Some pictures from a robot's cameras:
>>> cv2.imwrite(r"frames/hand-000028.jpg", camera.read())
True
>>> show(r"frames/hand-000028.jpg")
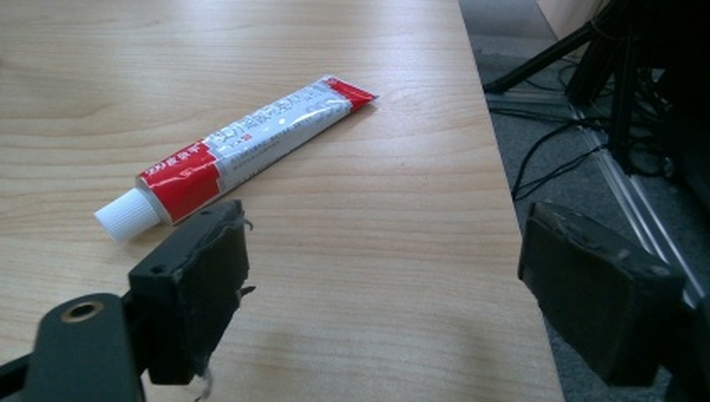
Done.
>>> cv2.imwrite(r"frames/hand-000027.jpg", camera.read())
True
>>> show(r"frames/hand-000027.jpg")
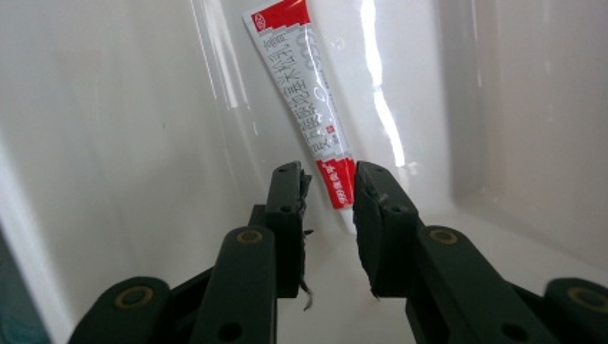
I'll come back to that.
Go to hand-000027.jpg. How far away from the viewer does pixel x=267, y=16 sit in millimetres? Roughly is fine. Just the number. 163
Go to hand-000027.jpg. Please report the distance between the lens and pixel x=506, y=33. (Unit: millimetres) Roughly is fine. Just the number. 168
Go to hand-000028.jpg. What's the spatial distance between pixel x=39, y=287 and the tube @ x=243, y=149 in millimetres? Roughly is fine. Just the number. 84
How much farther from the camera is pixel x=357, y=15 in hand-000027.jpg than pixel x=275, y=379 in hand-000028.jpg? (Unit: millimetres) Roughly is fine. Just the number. 64
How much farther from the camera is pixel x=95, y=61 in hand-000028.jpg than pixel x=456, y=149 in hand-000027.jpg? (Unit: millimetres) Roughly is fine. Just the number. 35
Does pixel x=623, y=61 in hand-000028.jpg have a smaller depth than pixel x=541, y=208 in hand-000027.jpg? no
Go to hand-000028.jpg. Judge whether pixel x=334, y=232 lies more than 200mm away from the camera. no
